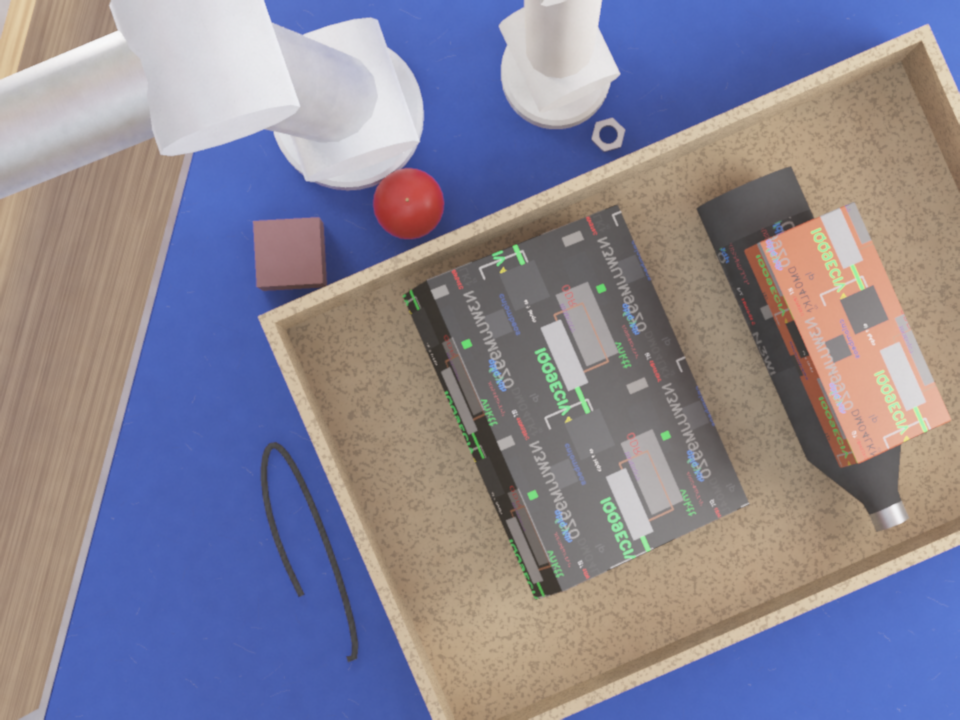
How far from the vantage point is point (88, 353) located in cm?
293.2

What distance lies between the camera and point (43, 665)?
125.64 inches

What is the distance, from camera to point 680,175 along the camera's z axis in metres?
2.306

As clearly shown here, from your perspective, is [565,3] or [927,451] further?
[927,451]

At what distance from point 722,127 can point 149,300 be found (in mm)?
1231

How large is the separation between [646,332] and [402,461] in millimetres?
242

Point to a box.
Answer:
(575, 401)

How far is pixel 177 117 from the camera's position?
1.764 m

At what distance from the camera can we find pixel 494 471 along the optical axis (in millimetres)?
2193

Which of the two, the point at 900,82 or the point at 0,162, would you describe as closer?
the point at 0,162

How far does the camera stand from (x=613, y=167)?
2.190 meters

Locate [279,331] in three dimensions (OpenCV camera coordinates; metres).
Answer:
(-0.166, -0.024, 2.208)

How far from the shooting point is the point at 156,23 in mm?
1763

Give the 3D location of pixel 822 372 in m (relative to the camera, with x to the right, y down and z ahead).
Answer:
(0.277, 0.010, 2.164)

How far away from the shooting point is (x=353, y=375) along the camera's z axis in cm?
230.3

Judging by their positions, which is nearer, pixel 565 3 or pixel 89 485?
pixel 565 3

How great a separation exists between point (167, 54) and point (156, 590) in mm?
675

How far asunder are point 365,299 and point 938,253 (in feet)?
1.626
